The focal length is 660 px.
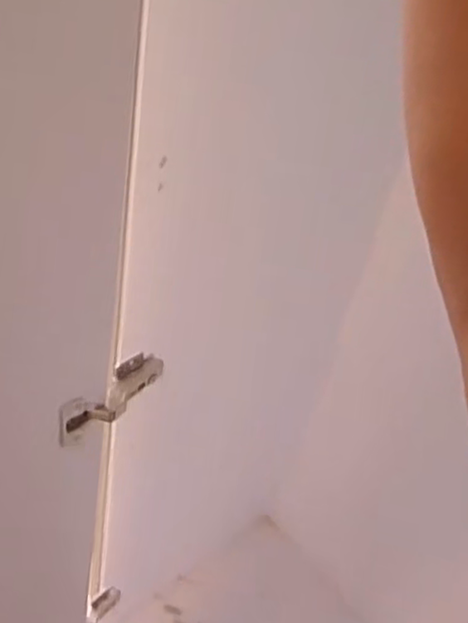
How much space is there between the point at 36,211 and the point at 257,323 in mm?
762

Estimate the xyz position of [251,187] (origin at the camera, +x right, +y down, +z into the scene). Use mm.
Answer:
(47, -344, 1799)

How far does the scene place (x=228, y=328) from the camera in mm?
1897

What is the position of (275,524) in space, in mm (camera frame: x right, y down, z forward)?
(106, 568, 1808)

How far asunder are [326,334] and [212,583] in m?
0.724

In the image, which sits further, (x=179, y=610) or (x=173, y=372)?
(x=173, y=372)

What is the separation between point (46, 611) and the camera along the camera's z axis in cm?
155.5

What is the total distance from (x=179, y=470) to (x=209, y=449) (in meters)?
0.102

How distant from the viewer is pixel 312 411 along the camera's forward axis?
183.4 centimetres

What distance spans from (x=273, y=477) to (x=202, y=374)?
0.339m

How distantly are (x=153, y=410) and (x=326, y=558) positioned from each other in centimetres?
59.5

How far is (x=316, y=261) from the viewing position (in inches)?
71.12

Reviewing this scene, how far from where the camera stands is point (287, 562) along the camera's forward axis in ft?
5.823

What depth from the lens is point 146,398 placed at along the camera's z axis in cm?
186.4

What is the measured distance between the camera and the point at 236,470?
1856 millimetres

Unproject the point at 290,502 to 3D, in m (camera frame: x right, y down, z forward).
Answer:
(0.146, 0.509, 1.812)

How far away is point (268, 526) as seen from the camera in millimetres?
1810

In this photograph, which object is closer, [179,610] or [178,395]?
[179,610]

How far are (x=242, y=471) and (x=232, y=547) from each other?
0.652ft

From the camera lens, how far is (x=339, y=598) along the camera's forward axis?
171.0cm
